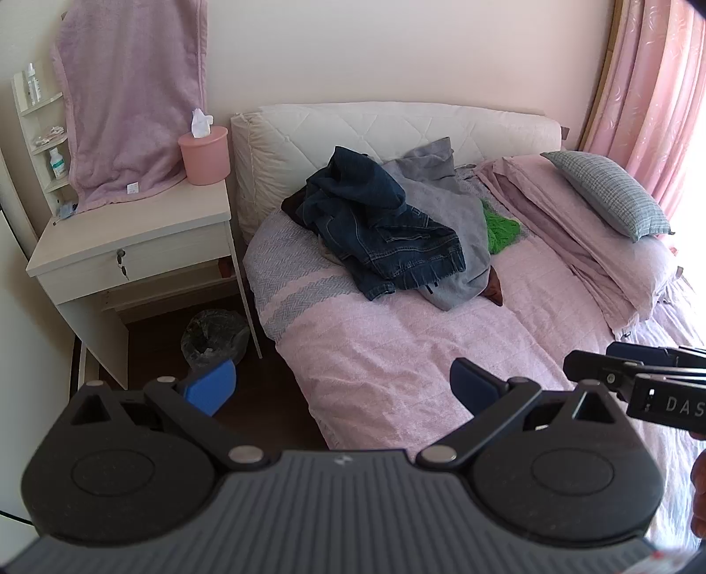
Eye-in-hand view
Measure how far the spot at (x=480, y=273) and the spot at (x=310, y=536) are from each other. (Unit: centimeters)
Around 76.8cm.
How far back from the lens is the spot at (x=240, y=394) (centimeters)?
Around 104.3cm.
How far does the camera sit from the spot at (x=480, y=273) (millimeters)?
Around 732mm.
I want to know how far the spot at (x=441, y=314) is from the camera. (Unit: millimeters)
Around 675mm.
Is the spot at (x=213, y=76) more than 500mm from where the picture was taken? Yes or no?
Yes.
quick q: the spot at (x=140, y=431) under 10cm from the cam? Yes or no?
Yes.
